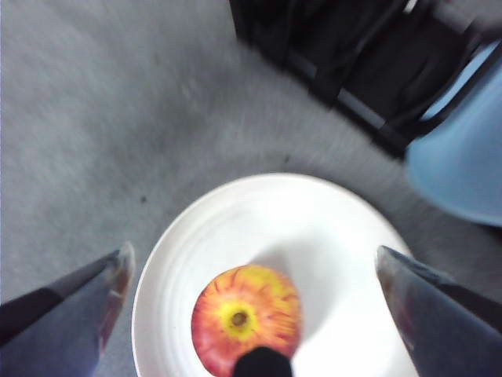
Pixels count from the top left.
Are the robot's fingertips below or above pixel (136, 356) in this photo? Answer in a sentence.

The robot's fingertips appear above pixel (136, 356) in the photo.

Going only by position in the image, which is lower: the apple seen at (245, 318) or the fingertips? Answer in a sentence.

The apple seen at (245, 318) is lower in the image.

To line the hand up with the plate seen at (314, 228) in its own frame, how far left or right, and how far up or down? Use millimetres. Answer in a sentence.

The sideways and vertical offset from the gripper's axis to the plate seen at (314, 228) is 43 mm right and 50 mm down.

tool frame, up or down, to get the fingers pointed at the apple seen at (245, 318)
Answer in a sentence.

To aim directly at the apple seen at (245, 318), the end effector must shift, in its own frame, down.

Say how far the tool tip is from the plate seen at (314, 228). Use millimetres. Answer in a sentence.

Measured from the fingertips, the plate seen at (314, 228) is 135 mm away.

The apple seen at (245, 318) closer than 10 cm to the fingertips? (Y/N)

Y

